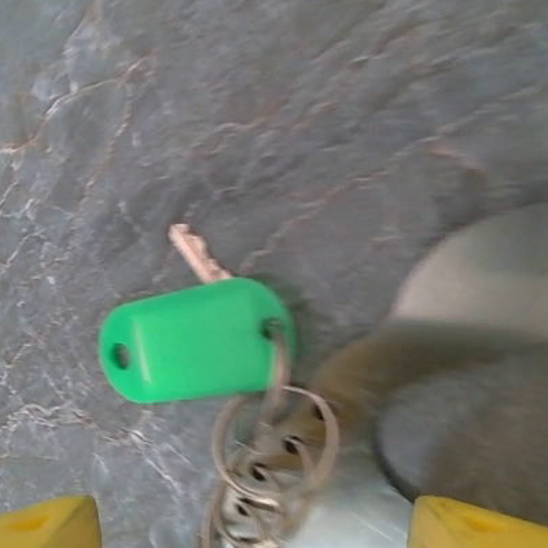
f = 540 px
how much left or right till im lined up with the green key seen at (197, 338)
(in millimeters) 12 millimeters left.
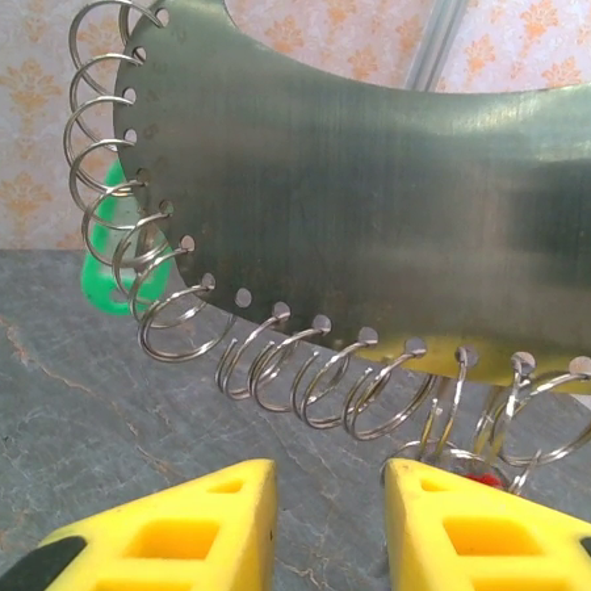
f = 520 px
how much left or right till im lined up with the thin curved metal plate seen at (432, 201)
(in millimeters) 18 millimeters right.
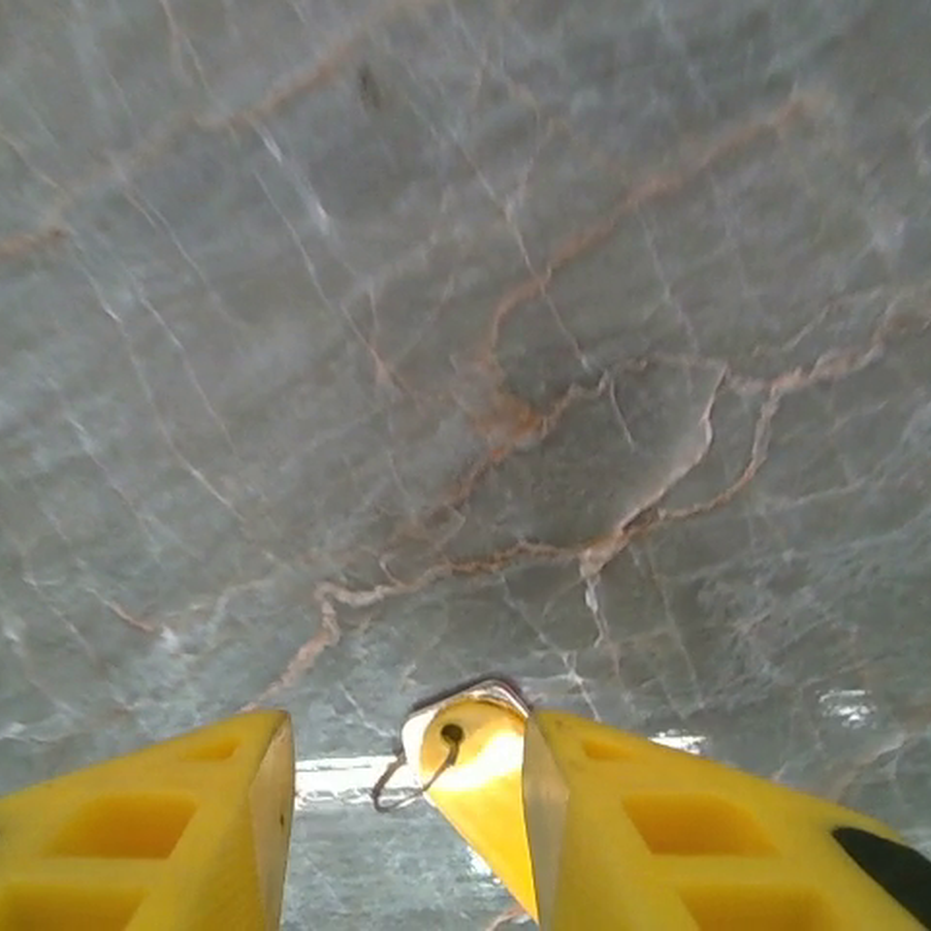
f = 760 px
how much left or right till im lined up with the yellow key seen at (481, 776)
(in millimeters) 13 millimeters right.
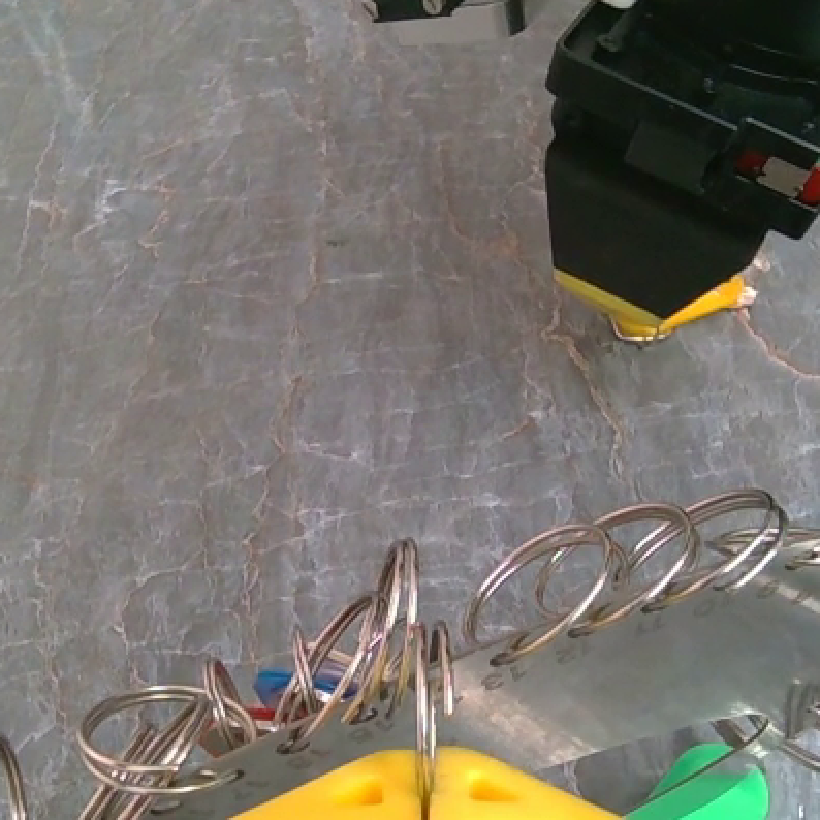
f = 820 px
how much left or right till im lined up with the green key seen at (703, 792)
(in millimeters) 62 millimeters right.
